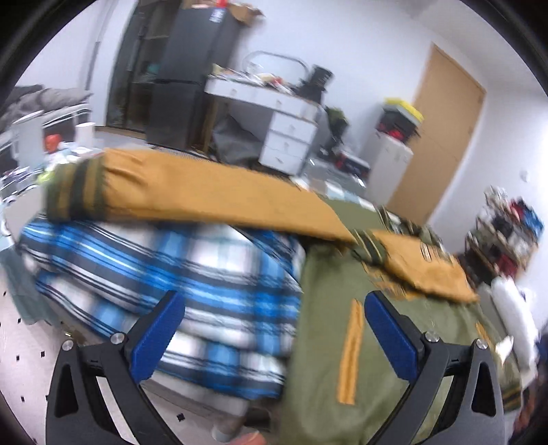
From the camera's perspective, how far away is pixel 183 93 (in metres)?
1.322

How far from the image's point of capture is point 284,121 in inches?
56.46

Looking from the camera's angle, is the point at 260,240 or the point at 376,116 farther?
the point at 376,116

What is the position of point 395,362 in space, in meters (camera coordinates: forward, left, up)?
(0.068, -0.052, -0.055)

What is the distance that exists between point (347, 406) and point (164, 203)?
0.210 meters

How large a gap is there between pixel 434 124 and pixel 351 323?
2.373 meters

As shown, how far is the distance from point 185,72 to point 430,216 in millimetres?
2919

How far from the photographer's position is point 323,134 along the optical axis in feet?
5.732

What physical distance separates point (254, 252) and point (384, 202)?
1.750 m

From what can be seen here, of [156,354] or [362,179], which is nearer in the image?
[156,354]

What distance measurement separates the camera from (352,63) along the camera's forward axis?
1.363m

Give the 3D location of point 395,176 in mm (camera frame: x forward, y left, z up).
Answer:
(1478, -978, 472)

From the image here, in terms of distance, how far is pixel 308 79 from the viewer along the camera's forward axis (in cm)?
130.9

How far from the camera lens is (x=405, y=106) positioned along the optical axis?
1231 mm

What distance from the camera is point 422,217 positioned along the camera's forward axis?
2081 mm

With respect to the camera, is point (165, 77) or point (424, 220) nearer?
point (165, 77)

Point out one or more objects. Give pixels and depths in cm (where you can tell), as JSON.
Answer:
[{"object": "striped green cuff", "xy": [73, 193]}, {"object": "olive jacket", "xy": [328, 359], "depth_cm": 15.7}, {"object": "folded blue plaid shirt", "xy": [164, 270]}]

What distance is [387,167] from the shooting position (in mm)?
1452
